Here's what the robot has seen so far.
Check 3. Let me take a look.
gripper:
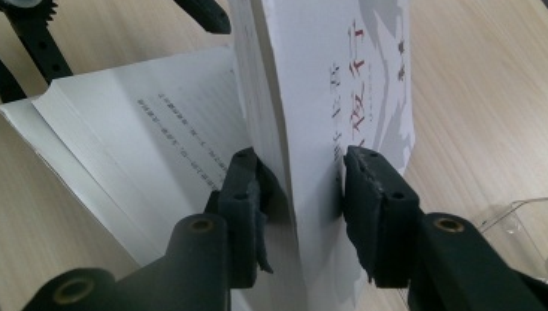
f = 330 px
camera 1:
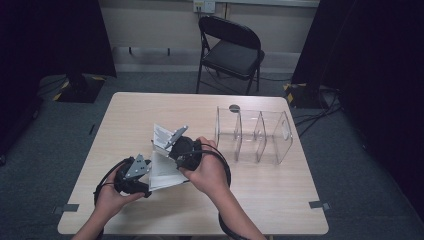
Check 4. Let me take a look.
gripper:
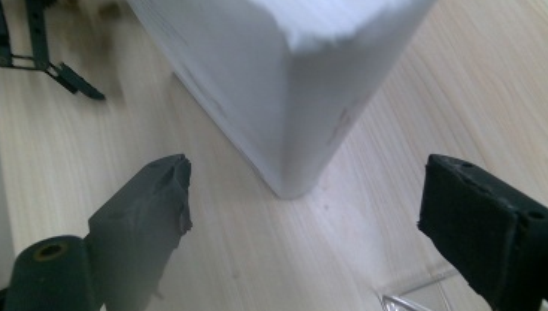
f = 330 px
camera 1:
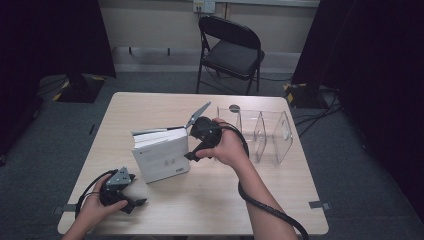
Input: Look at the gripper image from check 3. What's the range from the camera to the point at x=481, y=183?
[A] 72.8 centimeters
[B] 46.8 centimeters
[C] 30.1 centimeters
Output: C
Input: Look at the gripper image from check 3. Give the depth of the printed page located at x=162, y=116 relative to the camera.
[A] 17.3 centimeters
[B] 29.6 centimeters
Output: A
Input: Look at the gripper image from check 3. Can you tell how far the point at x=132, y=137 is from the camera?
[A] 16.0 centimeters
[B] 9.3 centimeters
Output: A
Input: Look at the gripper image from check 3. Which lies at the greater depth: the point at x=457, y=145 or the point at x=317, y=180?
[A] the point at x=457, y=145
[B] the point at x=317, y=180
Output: A
